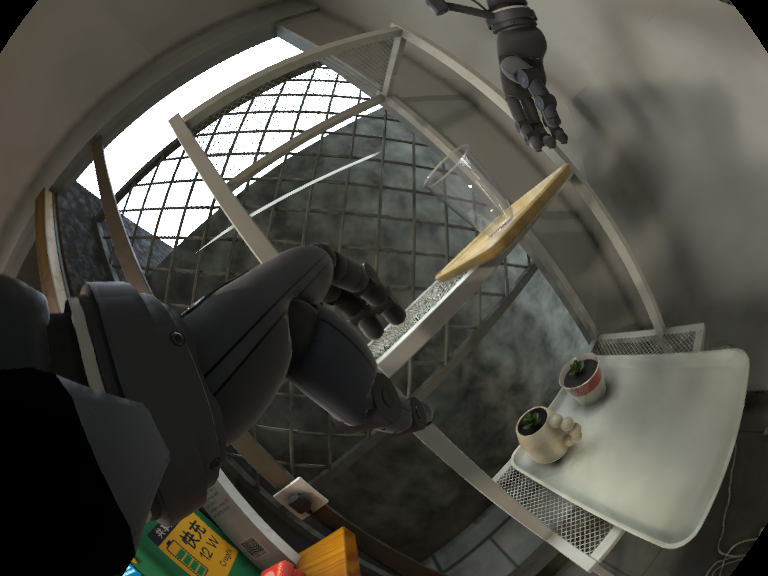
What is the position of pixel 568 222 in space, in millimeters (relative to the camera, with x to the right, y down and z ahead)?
(556, -197, 670)

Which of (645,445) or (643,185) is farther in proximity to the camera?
(643,185)

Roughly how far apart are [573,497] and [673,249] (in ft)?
2.226

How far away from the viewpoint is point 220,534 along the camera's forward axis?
1.022ft

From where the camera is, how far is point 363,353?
9.5 cm

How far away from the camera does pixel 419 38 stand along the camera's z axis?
0.391 metres

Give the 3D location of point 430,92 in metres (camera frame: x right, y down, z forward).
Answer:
(0.143, -0.601, 0.675)

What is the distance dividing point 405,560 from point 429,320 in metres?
0.650

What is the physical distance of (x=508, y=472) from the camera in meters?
0.478

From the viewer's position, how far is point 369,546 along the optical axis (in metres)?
0.423

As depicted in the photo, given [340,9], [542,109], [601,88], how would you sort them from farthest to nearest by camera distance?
1. [340,9]
2. [601,88]
3. [542,109]

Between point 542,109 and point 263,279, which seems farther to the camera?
point 542,109

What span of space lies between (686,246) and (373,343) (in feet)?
2.812

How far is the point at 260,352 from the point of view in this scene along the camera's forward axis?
0.209 ft

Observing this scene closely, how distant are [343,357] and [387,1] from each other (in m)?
1.078

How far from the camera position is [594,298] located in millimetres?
639

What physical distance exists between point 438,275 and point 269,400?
1.176 feet

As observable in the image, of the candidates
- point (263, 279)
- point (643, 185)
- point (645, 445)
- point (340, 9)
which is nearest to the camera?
point (263, 279)

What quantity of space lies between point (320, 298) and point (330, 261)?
21 millimetres

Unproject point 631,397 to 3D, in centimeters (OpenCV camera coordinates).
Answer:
(49.3, 21.8, 34.8)

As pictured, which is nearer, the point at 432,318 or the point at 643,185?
the point at 432,318

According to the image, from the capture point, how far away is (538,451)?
0.388m

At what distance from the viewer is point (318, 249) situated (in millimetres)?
124
